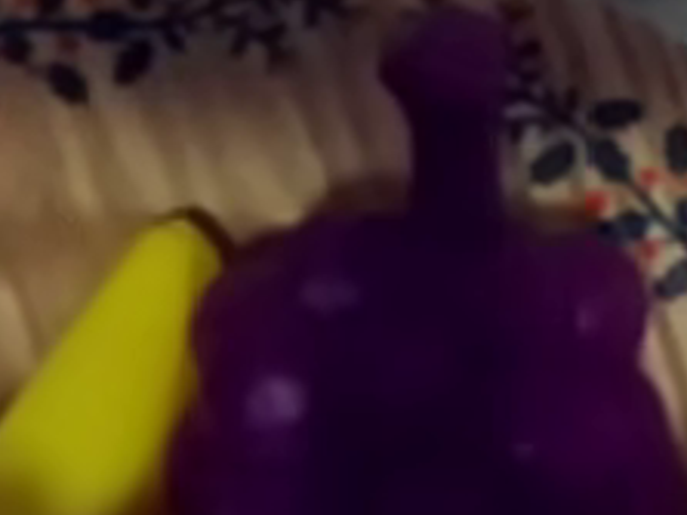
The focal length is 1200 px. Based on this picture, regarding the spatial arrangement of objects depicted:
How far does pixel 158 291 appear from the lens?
0.505 ft

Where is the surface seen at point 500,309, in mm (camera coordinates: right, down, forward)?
(16, 5, 124)

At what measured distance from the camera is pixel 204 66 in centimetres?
17.0

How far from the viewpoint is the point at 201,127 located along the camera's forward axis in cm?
17.0

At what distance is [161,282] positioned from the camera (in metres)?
0.155

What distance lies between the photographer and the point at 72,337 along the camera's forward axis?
0.153 metres

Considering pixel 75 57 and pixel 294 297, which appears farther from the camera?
pixel 75 57

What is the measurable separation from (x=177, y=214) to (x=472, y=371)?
0.061 m

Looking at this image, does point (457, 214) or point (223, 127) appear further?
point (223, 127)

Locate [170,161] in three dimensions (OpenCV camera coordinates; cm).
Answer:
(-2.5, -1.4, 17.0)

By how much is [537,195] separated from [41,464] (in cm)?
7.7

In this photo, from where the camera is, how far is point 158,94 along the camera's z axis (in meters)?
0.170

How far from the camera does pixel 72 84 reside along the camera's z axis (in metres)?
0.170

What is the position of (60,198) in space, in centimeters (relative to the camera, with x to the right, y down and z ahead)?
(-4.1, -0.9, 17.0)

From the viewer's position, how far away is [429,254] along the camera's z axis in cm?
12.5

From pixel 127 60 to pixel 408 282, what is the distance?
0.067m

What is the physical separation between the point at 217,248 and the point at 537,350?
59 mm

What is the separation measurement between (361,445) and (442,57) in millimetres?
42

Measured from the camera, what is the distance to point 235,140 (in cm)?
17.0

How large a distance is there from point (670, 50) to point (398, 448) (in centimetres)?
7.6
